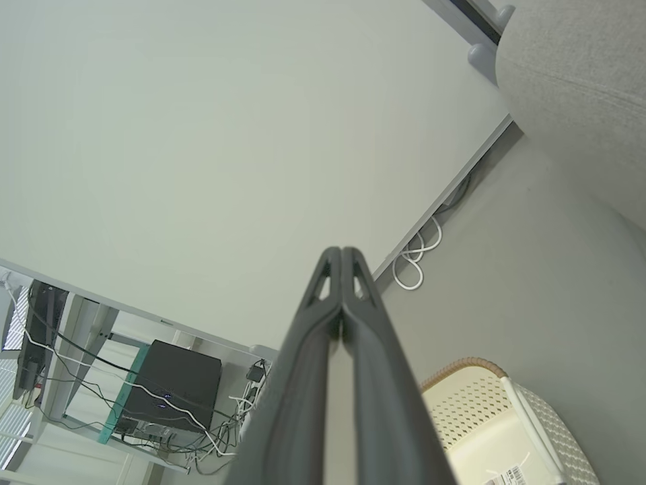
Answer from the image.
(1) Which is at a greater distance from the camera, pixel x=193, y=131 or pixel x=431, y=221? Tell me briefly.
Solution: The more distant is pixel x=431, y=221.
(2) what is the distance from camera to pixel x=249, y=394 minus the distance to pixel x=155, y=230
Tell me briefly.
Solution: Close to 25.9 in.
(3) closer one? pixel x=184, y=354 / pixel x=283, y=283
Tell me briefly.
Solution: Pixel x=283, y=283 is nearer.
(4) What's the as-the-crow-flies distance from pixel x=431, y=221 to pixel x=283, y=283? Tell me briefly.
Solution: It's about 17.4 in.
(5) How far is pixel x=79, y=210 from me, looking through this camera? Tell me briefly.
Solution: I'd estimate 29.4 in.
